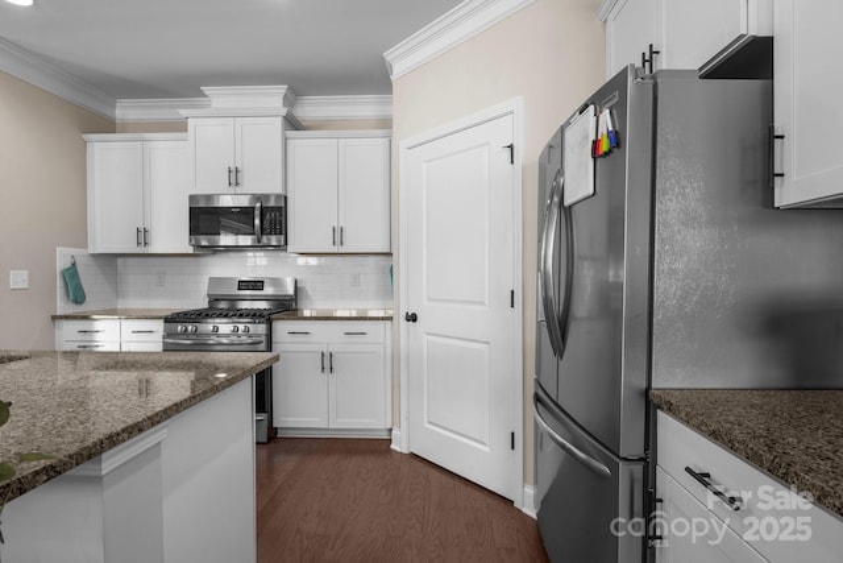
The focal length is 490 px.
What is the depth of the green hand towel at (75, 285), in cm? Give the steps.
Opposite edges: (69, 263), (81, 304)
Actual span: about 32.7 cm
Span in the image = sqrt((81 - 69)^2 + (304 - 263)^2) = 43 px
Distance = focal length * actual span / span in the image = 490 * 32.7 / 43 = 372.6 cm
